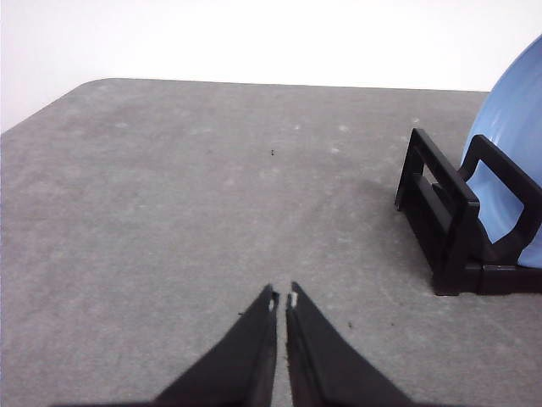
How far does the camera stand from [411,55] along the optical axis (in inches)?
26.09

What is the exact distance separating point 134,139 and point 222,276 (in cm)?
28.1

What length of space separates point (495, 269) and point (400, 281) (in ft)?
0.211

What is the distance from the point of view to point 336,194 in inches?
15.46

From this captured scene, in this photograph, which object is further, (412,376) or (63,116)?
(63,116)

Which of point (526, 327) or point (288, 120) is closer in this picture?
point (526, 327)

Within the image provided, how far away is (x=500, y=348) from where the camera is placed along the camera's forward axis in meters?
0.242

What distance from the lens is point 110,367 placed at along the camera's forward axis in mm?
227

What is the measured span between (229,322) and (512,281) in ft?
0.656

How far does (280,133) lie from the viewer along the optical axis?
20.45 inches

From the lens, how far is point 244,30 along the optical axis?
0.654 m

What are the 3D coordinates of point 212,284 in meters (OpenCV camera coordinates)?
(-0.051, 0.060, 0.284)

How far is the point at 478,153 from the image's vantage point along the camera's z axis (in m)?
0.326

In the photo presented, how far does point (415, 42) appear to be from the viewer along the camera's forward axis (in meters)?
0.652

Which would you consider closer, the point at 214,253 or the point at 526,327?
the point at 526,327

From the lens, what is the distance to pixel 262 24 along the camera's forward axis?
2.122 ft

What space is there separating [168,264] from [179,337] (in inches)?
2.79

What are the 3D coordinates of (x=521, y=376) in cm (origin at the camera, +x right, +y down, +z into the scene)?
(14.0, 10.2, 22.6)

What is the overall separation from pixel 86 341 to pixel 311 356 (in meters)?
0.212

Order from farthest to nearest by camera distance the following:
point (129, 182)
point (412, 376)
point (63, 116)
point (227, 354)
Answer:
point (63, 116), point (129, 182), point (412, 376), point (227, 354)

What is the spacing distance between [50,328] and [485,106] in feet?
1.298

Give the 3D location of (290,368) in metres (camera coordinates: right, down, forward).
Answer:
(0.002, 0.044, 0.102)

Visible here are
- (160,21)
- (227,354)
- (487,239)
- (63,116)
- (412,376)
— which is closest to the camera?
(227,354)
